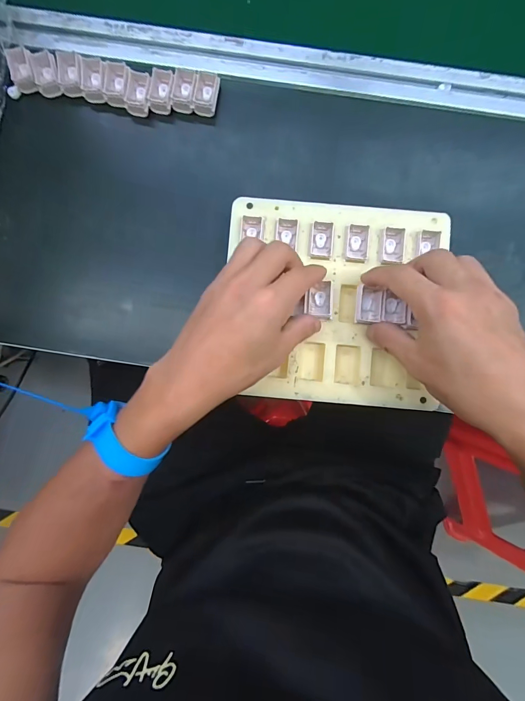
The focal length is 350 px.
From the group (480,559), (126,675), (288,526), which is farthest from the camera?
(480,559)

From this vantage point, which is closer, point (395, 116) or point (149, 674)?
point (149, 674)

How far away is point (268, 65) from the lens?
350mm

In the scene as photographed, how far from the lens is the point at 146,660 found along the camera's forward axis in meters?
0.225

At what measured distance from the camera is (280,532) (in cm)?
33.0

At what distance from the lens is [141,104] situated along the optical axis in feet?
1.110

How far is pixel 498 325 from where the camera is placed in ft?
0.735

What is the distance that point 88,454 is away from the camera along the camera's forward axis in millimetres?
260

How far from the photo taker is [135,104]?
0.338 meters

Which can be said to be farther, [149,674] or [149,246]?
[149,246]

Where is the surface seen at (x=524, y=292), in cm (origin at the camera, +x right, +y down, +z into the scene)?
(25.8, -5.7, 34.2)

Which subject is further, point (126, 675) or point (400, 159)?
point (400, 159)

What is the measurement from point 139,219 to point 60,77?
0.155 metres

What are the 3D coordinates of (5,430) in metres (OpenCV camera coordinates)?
(-0.746, 0.231, 1.012)

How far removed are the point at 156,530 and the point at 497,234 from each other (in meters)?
0.484

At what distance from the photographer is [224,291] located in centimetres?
24.3

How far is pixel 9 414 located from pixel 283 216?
106.9 cm

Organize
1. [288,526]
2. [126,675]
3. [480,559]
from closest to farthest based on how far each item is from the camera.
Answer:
[126,675] → [288,526] → [480,559]

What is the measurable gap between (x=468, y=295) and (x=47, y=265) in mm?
382

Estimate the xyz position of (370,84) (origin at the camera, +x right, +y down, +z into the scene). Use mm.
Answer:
(108, -264, 346)

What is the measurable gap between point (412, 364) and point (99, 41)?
0.432m

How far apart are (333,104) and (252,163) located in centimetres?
9.6

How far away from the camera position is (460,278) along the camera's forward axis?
0.241 meters
